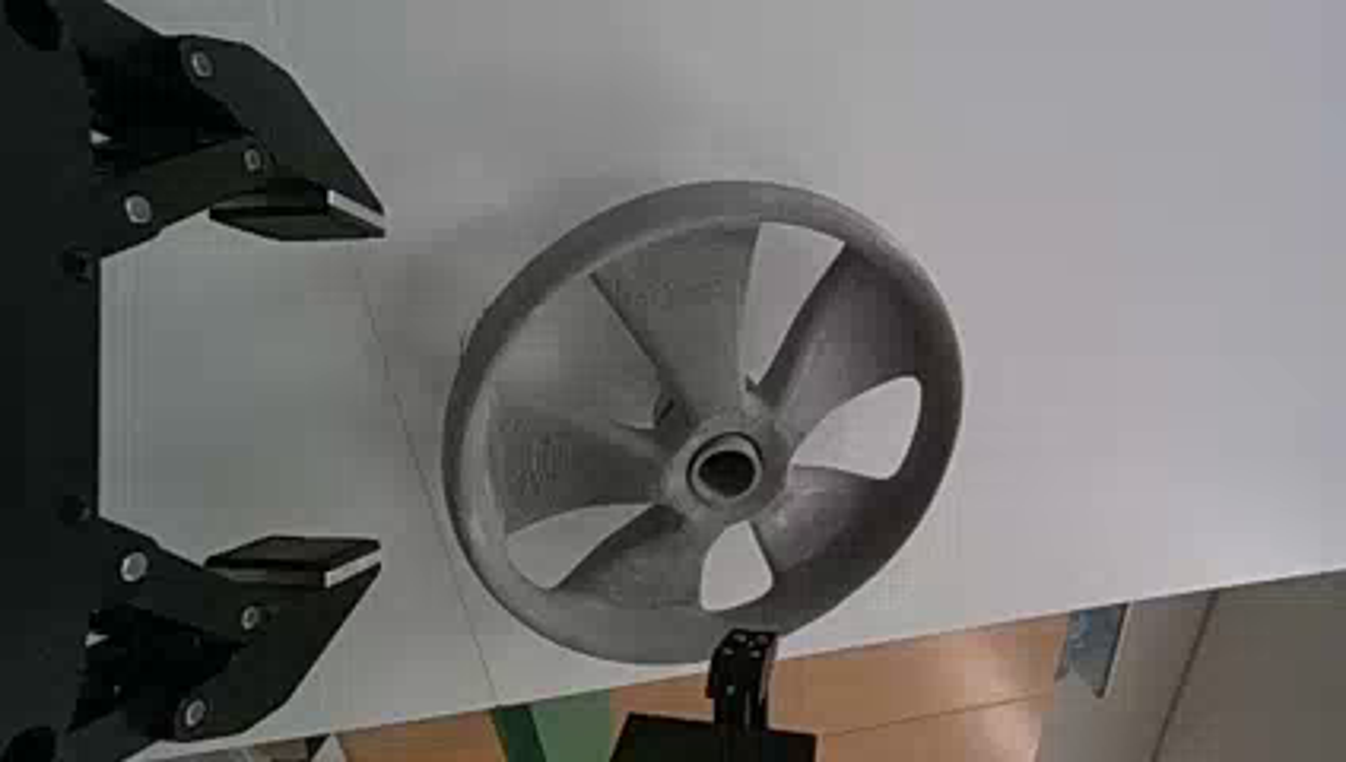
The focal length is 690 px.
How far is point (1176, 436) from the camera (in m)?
0.532
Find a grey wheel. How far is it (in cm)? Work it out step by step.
Position in the image: (709, 490)
Edges: (448, 500), (953, 337)
Size in the image = sqrt((953 - 448)**2 + (500 - 337)**2) = 531 px
Actual size ~ 26.2 cm
Depth = focal length * actual size / size in the image = 690 * 26.2 / 531 = 34.0 cm
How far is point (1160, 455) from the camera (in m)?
0.539
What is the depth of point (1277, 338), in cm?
50.1
